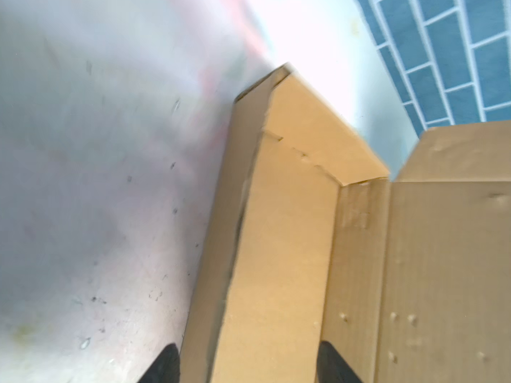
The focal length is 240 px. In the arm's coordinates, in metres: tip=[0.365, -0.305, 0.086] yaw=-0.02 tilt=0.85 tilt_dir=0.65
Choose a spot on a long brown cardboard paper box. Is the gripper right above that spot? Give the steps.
Long brown cardboard paper box: pixel (441, 270)
Going straight down, the gripper lands at: (162, 304)
Error right in the image ≈ 0.204 m
Error up in the image ≈ 0.006 m
Image right, in the arm's axes = (cos(yaw), sin(yaw)) = (cos(-0.02), sin(-0.02)) = (1.000, -0.020)
Image up, in the arm's axes = (-sin(yaw), cos(yaw)) = (0.020, 1.000)
Move = error right * image right + error up * image up = 0.204 * (1.000, -0.020) + 0.006 * (0.020, 1.000) = (0.204, 0.002) m
Goal = tip + move = (0.365, -0.305) + (0.204, 0.002) = (0.569, -0.303) m
Length of the move = sqrt(0.204^2 + 0.002^2) = 0.204 m
Lined up (within 0.02 m)? 0.204 >= 0.02, so no
